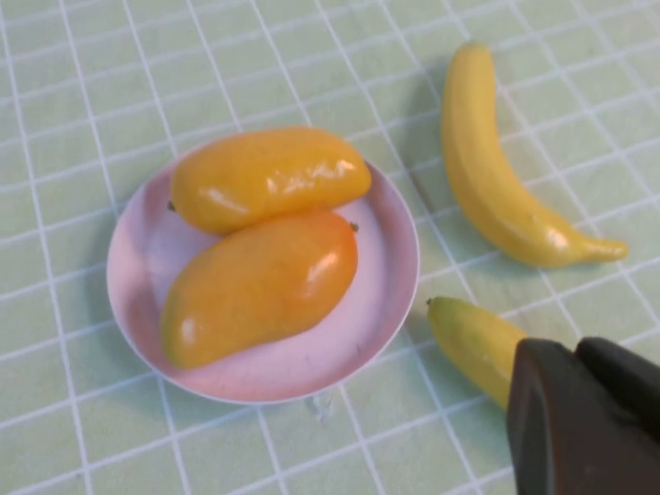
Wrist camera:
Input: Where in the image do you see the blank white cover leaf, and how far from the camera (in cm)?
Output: I can't see the blank white cover leaf here.
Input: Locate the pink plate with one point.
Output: (345, 345)
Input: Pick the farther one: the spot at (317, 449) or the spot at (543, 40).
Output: the spot at (543, 40)
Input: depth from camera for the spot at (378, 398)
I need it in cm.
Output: 34.3 cm
